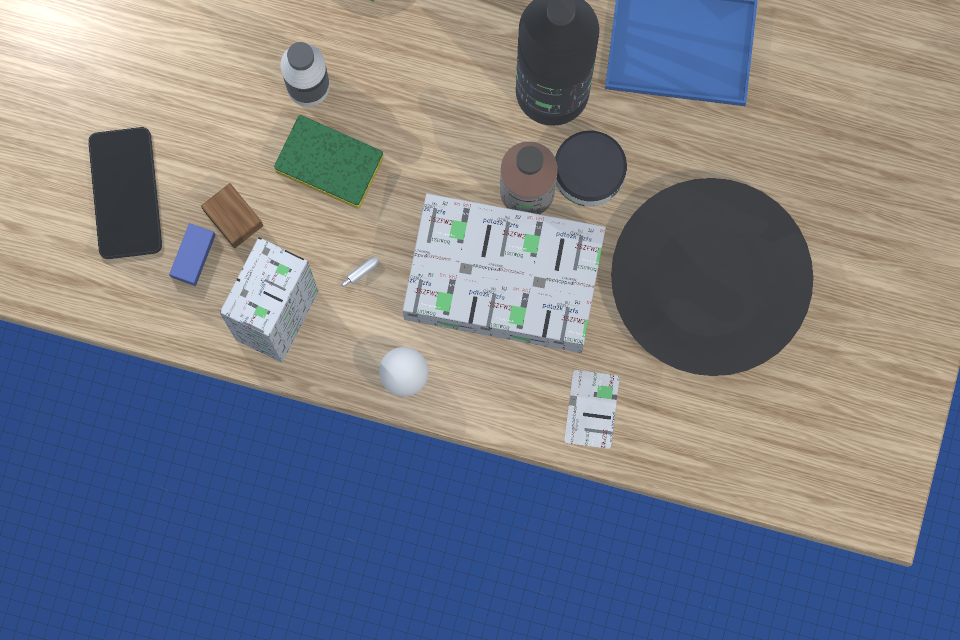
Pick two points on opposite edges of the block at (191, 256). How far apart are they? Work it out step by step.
True size: about 6.5 cm
Edges: (182, 280), (202, 228)
Size in the image = sqrt((202 - 182)^2 + (280 - 228)^2) = 56 px
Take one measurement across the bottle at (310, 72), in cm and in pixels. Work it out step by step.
True size: about 4.9 cm
Edges: (284, 79), (326, 68)
Size in the image = sqrt((326 - 284)^2 + (79 - 68)^2) = 43 px
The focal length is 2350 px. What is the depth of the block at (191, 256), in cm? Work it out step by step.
Distance from the camera = focal length * true size / size in the image = 2350 * 6.5 / 56 = 272.8 cm
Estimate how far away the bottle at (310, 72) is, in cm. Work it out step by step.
Distance from the camera = focal length * true size / size in the image = 2350 * 4.9 / 43 = 267.8 cm
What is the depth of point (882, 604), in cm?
330.6
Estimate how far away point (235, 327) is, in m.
2.612
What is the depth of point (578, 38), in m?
2.518
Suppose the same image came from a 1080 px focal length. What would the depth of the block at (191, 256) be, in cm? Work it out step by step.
Distance from the camera = focal length * true size / size in the image = 1080 * 6.5 / 56 = 125.4 cm
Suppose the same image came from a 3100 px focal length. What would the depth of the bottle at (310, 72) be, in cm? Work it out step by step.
Distance from the camera = focal length * true size / size in the image = 3100 * 4.9 / 43 = 353.3 cm
